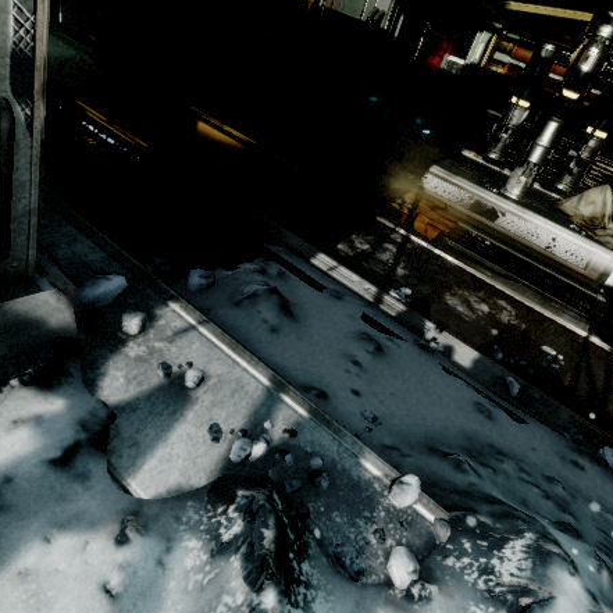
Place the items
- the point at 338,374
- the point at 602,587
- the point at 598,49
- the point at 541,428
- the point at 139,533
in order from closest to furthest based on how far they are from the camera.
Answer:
1. the point at 139,533
2. the point at 602,587
3. the point at 338,374
4. the point at 541,428
5. the point at 598,49

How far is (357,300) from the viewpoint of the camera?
11.8ft

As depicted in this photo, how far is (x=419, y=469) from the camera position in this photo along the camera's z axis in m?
2.06

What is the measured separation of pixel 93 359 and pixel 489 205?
5.83 meters

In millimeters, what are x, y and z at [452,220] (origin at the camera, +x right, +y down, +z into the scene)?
(1951, -1146, 5763)

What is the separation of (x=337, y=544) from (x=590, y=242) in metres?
5.80

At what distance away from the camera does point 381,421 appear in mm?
2445

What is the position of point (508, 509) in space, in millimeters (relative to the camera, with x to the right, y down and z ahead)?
(780, 778, 1683)

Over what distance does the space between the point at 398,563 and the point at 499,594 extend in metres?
0.31

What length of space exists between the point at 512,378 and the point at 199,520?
260 cm

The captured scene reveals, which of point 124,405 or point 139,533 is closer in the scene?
point 139,533

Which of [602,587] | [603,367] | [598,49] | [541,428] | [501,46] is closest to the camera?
[602,587]

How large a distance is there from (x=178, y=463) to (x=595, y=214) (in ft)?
23.0

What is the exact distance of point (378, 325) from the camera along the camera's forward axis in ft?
11.0

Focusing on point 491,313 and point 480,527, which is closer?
point 480,527

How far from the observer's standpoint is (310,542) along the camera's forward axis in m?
1.43

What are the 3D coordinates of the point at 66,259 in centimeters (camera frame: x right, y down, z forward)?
(-119, -24, 230)

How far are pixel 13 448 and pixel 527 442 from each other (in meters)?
2.67

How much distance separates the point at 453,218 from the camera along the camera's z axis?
585 cm

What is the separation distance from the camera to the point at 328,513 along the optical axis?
5.11 feet

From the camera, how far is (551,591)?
1268 millimetres

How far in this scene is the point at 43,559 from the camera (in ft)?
3.86

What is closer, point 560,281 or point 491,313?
point 491,313
